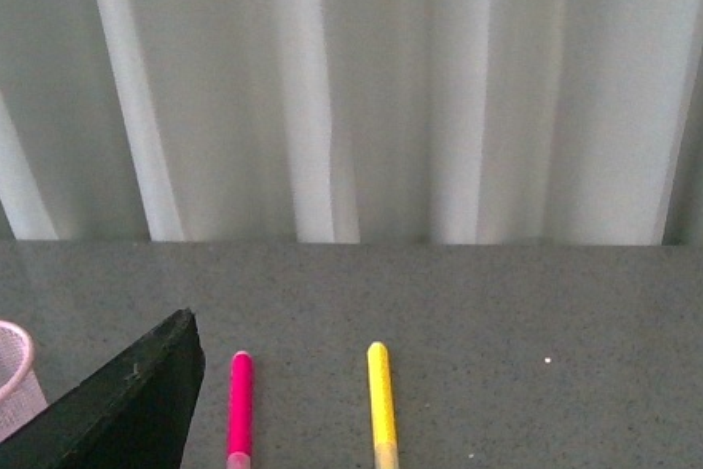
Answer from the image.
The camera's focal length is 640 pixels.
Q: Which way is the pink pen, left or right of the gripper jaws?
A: left
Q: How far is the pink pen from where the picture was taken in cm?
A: about 46.4 cm
